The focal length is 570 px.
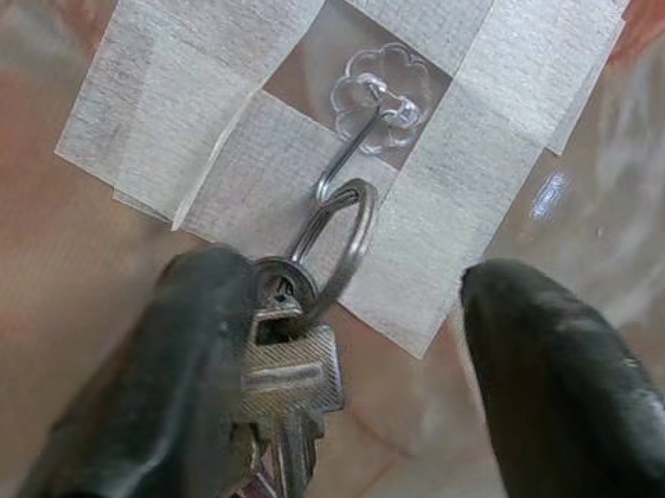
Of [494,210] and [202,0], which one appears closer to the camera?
[202,0]

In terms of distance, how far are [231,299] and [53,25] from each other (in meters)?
0.059

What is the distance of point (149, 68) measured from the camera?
0.106 meters

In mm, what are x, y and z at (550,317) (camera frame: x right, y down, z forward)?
(28, 9, 75)

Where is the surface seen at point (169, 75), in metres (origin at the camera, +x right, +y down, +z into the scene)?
(-0.032, -0.033, 0.107)

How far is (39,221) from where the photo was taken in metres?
0.109

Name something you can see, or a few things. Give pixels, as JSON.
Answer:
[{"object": "wire hook", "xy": [349, 150]}]

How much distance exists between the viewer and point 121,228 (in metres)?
0.115

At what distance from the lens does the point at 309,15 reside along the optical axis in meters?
0.113

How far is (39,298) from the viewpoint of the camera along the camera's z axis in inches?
4.49

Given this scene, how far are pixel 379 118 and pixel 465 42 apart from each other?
1.02 inches

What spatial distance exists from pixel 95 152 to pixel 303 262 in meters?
0.052

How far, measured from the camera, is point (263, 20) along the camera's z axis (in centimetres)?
11.0

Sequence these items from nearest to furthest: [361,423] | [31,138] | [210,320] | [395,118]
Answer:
[210,320] → [31,138] → [395,118] → [361,423]

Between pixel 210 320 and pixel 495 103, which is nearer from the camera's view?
pixel 210 320

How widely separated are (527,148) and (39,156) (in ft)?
0.369

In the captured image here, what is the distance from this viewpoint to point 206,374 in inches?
2.61

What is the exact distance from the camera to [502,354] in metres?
0.083
